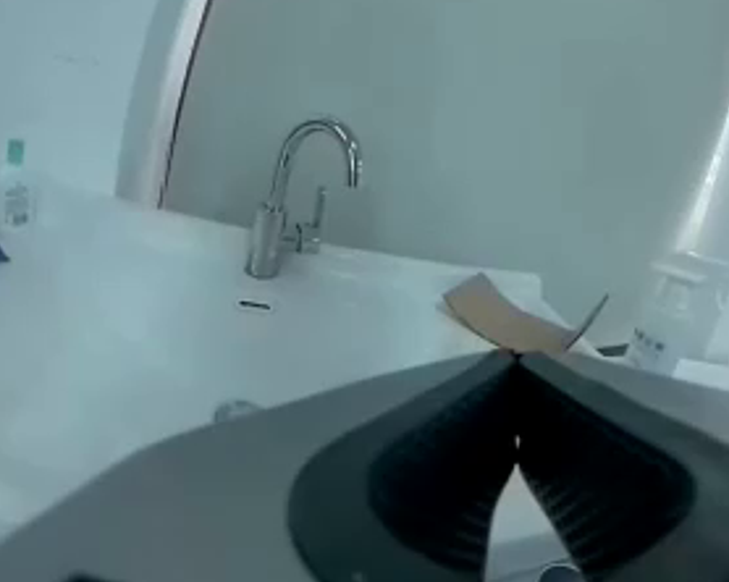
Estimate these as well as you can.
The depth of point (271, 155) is 803 millimeters.
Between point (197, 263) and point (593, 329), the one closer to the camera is point (197, 263).
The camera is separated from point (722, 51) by 743 millimeters.
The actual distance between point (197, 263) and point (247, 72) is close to 384 millimeters.
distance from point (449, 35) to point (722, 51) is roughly 981 millimeters
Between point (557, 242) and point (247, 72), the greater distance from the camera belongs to point (557, 242).
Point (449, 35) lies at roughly 711 millimeters from the camera.
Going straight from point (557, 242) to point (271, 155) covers 742 millimeters.
